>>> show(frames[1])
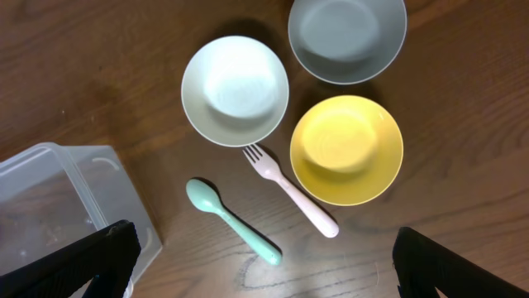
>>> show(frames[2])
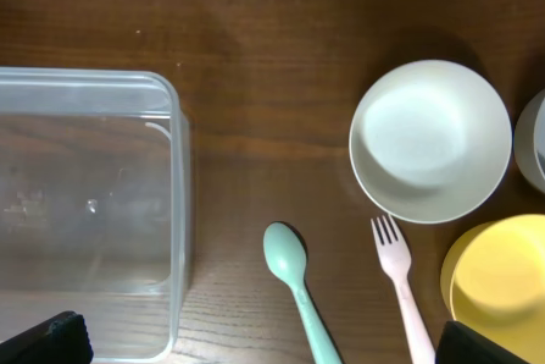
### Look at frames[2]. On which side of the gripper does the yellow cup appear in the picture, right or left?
right

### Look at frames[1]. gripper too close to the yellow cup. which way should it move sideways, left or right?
left

